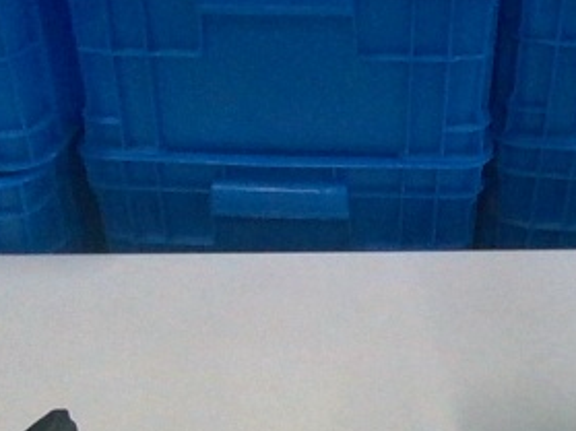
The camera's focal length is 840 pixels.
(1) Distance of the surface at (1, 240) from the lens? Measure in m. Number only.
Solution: 0.631
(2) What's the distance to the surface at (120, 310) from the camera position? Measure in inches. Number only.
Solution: 21.9
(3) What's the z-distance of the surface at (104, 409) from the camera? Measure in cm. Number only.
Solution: 47.4
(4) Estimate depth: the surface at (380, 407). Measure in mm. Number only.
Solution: 462
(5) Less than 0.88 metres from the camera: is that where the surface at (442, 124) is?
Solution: Yes
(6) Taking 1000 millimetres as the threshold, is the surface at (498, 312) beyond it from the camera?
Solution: No
